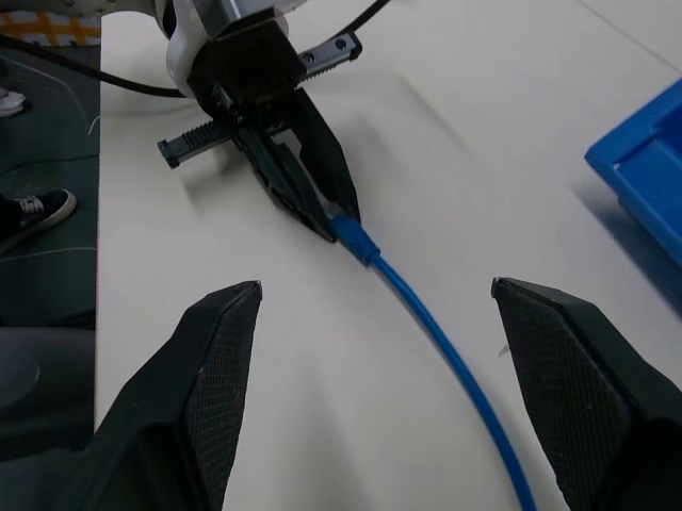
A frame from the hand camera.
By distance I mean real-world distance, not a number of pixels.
Measure how far pixel (412,378) and pixel (238,352) are from each other. Tell me briefly.
Answer:
Roughly 11.1 centimetres in a straight line.
How far does pixel (412,378) lie from the point of view of this shot? Answer in a sentence.
Answer:
It's roughly 17.7 centimetres from the lens.
So how far away from us is pixel (382,211) in this picture? Answer in a sentence.
Answer:
It's 22.4 centimetres away.
How far is pixel (124,361) from pixel (312,130)? Answer in a sentence.
Answer:
That's roughly 13.9 centimetres.
Pixel (230,359) from pixel (552,188), distance? Answer in a sentence.
Answer:
It comes to 21.8 centimetres.
Is pixel (124,361) or pixel (238,352) the nearer one? Answer in a sentence.
Answer:
It's pixel (238,352).
Estimate the camera's range to pixel (230,359). Tell me briefly.
Answer:
Estimated at 7.8 centimetres.
Does pixel (552,188) sit beyond the 10 centimetres mark from the camera?
Answer:
Yep.
